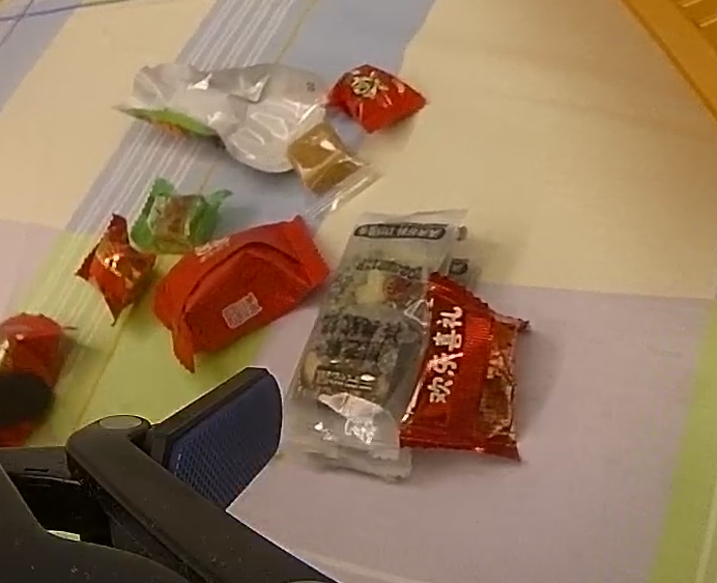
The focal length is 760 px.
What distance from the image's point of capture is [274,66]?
0.33 m

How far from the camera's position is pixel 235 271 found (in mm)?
268

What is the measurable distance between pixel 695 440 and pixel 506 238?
0.10 metres

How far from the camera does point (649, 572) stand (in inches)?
7.18

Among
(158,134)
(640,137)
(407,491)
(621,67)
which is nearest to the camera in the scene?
(407,491)

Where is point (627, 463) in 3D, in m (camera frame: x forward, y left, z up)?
(0.201, -0.071, -0.048)

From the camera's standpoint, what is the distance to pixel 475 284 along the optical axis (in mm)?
252

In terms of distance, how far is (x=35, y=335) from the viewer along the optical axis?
29.5 cm

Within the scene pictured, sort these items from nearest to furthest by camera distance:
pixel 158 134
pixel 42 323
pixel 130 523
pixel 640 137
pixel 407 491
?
pixel 130 523 < pixel 407 491 < pixel 640 137 < pixel 42 323 < pixel 158 134

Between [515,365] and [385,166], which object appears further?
[385,166]

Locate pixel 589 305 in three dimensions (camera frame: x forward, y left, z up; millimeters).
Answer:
(231, -70, -5)

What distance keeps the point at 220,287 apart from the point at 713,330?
0.530 feet

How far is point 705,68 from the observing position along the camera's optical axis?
17.6 cm

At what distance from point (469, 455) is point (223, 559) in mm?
160

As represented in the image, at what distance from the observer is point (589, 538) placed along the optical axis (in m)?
0.20

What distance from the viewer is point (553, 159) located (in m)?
0.27

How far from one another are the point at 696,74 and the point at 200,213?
0.20 m

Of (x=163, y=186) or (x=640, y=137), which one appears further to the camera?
(x=163, y=186)

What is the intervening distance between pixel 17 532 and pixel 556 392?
17.7 cm

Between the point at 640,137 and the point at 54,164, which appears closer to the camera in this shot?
the point at 640,137

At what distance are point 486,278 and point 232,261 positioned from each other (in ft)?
0.29

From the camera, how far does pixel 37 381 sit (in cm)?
27.9

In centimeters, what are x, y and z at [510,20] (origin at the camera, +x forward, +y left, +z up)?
(31.4, -6.3, 11.6)
